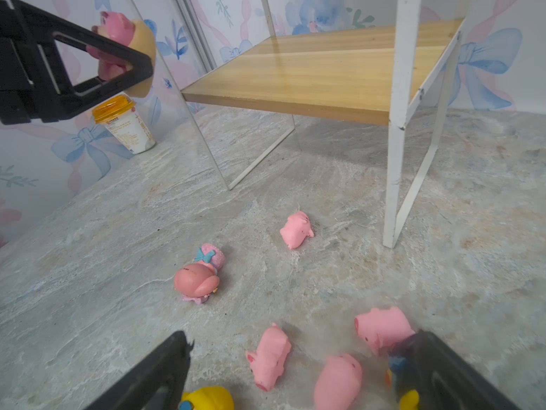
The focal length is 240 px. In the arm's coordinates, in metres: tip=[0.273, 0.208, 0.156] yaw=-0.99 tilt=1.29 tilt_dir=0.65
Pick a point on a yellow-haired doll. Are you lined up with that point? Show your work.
Yellow-haired doll: at (207, 403)
Spot straight below the gripper: (338, 407)
Gap right in the image ≈ -0.102 m
Gap up in the image ≈ 0.003 m
Image right, in the arm's axes = (cos(yaw), sin(yaw)) = (cos(-0.99), sin(-0.99)) = (0.549, -0.836)
Image up, in the arm's axes = (-sin(yaw), cos(yaw)) = (0.836, 0.549)
Move = gap right * image right + gap up * image up = -0.102 * (0.549, -0.836) + 0.003 * (0.836, 0.549) = (-0.053, 0.087) m
New position = tip + move = (0.273, 0.208) + (-0.053, 0.087) = (0.220, 0.295) m
Distance to move = sqrt((-0.053)^2 + 0.087^2) = 0.102 m
Lined up (within 0.02 m)? 0.102 >= 0.02, so no
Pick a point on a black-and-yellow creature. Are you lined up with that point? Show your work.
Black-and-yellow creature: at (409, 403)
Spot straight below the gripper: (338, 407)
Gap right in the image ≈ 0.049 m
Gap up in the image ≈ -0.001 m
Image right, in the arm's axes = (cos(yaw), sin(yaw)) = (cos(-0.99), sin(-0.99)) = (0.549, -0.836)
Image up, in the arm's axes = (-sin(yaw), cos(yaw)) = (0.836, 0.549)
Move = gap right * image right + gap up * image up = 0.049 * (0.549, -0.836) + (-0.001) * (0.836, 0.549) = (0.026, -0.042) m
New position = tip + move = (0.273, 0.208) + (0.026, -0.042) = (0.299, 0.166) m
Distance to move = sqrt(0.026^2 + (-0.042)^2) = 0.049 m
Lined up (within 0.02 m)? 0.049 >= 0.02, so no
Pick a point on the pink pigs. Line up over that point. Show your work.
Pink pigs: at (296, 229)
Spot straight below the gripper: (338, 407)
Gap right in the image ≈ -0.037 m
Gap up in the image ≈ 0.164 m
Image right, in the arm's axes = (cos(yaw), sin(yaw)) = (cos(-0.99), sin(-0.99)) = (0.549, -0.836)
Image up, in the arm's axes = (-sin(yaw), cos(yaw)) = (0.836, 0.549)
Move = gap right * image right + gap up * image up = -0.037 * (0.549, -0.836) + 0.164 * (0.836, 0.549) = (0.117, 0.121) m
New position = tip + move = (0.273, 0.208) + (0.117, 0.121) = (0.390, 0.329) m
Distance to move = sqrt(0.117^2 + 0.121^2) = 0.168 m
Already lined up (within 0.02 m)? 0.168 >= 0.02, so no
